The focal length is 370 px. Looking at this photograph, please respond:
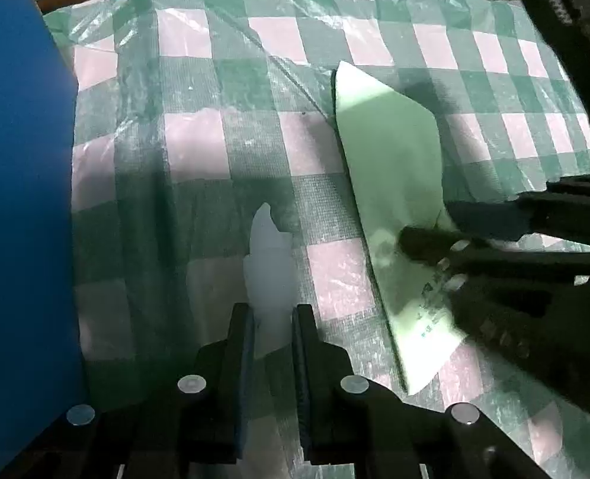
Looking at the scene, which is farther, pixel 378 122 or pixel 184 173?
pixel 378 122

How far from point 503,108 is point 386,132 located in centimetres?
11.8

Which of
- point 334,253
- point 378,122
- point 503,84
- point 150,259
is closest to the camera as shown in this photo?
point 150,259

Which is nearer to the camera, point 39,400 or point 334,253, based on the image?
point 39,400

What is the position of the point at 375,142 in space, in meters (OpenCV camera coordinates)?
(0.044, -0.052, 0.188)

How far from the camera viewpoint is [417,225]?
0.186 m

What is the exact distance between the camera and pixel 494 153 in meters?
0.218

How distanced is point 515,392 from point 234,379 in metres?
0.193

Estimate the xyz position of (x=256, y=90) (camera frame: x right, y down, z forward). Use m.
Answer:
(-0.019, -0.076, 0.174)

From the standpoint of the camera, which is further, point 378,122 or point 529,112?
point 529,112

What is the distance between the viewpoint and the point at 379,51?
203 millimetres

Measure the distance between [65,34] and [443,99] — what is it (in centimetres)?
24.2

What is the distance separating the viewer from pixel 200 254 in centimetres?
14.7

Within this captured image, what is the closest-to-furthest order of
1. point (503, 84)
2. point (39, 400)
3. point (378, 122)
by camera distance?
point (39, 400)
point (378, 122)
point (503, 84)

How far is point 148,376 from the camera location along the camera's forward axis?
135 mm

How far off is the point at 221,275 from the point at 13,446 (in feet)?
0.342

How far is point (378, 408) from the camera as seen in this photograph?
0.239 ft

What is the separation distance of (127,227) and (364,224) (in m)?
0.111

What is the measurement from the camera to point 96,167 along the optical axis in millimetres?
150

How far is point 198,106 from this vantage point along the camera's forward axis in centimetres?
16.1

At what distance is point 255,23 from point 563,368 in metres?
0.211

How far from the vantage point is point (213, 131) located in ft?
0.528

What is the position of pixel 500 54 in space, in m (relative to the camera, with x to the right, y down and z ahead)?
(0.171, -0.146, 0.232)
